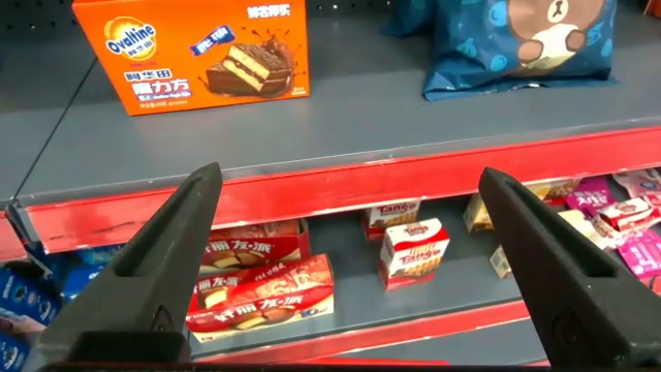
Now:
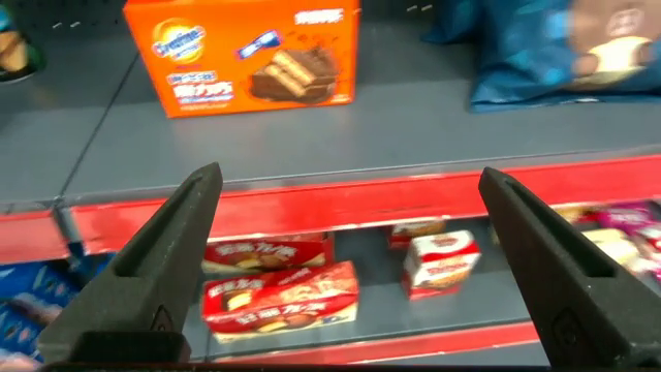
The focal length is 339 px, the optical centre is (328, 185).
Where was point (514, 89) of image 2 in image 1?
[465, 76]
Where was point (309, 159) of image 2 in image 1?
[267, 151]
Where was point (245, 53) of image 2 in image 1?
[199, 49]
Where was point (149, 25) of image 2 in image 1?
[99, 23]
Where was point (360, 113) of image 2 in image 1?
[320, 104]
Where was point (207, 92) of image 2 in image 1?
[165, 89]
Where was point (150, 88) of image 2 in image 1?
[109, 86]
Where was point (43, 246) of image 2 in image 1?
[2, 248]
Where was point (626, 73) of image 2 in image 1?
[568, 58]
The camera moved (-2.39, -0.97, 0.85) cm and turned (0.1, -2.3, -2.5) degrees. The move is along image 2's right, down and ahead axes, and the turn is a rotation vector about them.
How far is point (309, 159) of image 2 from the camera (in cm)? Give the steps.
Same point in image 1: (267, 151)
Lens distortion: small
Without the rotation = (267, 151) rotated by (-0.1, 2.3, 2.5) degrees = (282, 149)
Parallax in x = 282 − 309 = -27 px
Pixels from centre = 282 − 328 = -46 px
Depth = (focal length × move right − pixels from centre × move ahead) ÷ parallax = (339 × (-2.39) − (-46) × 0.85) ÷ (-27) = (-810.21 − (-39.1)) ÷ (-27) = -771.11 ÷ (-27) = 28.6 cm
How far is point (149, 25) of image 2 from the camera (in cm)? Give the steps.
Same point in image 1: (99, 23)
Lens distortion: small
Without the rotation = (99, 23) rotated by (-0.1, 2.3, 2.5) degrees = (125, 19)
Parallax in x = 125 − 149 = -24 px
Pixels from centre = 125 − 328 = -203 px
Depth = (focal length × move right − pixels from centre × move ahead) ÷ parallax = (339 × (-2.39) − (-203) × 0.85) ÷ (-24) = (-810.21 − (-172.55)) ÷ (-24) = -637.66 ÷ (-24) = 26.6 cm
